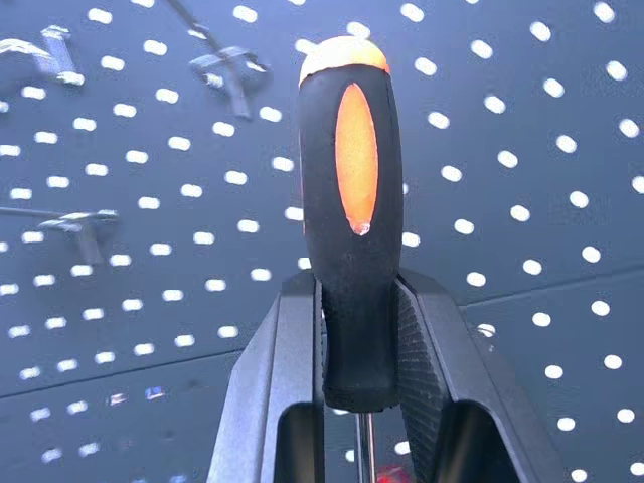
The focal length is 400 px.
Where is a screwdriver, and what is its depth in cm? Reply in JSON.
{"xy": [349, 136], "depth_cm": 8.2}
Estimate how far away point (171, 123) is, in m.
0.187
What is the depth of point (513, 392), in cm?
6.1
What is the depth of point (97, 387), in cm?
20.6
